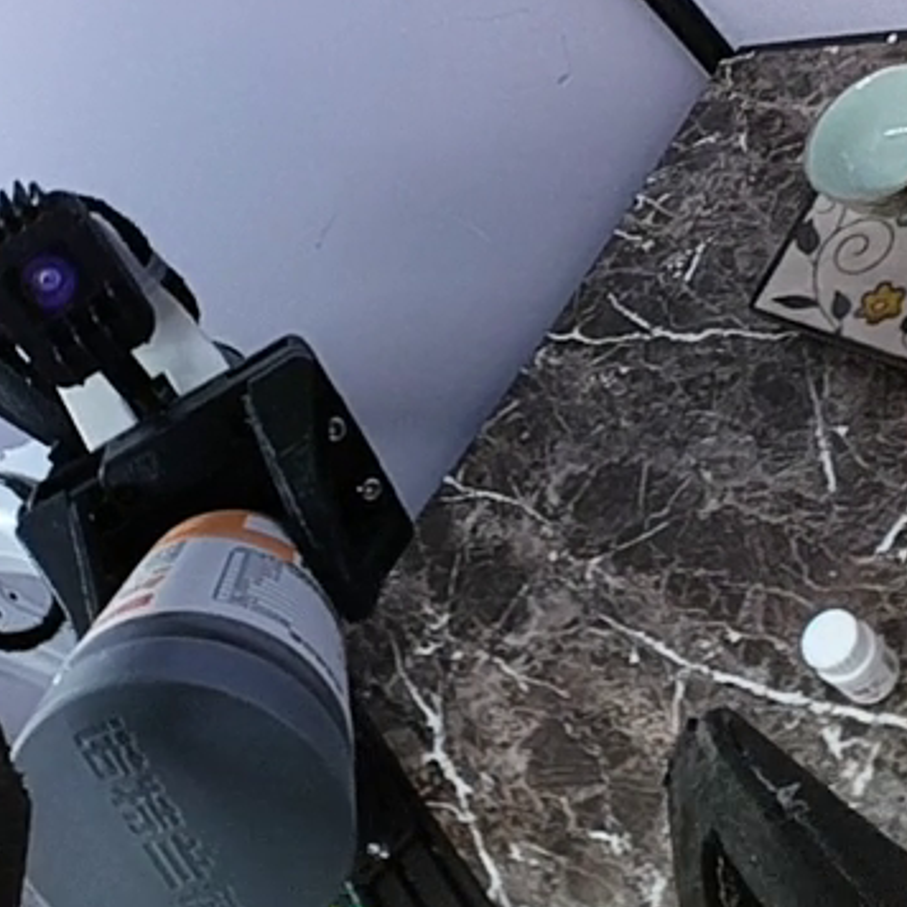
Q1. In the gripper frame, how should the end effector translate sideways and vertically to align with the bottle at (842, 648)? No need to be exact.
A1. right: 222 millimetres; down: 187 millimetres

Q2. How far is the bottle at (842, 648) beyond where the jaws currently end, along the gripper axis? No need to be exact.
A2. 176 millimetres

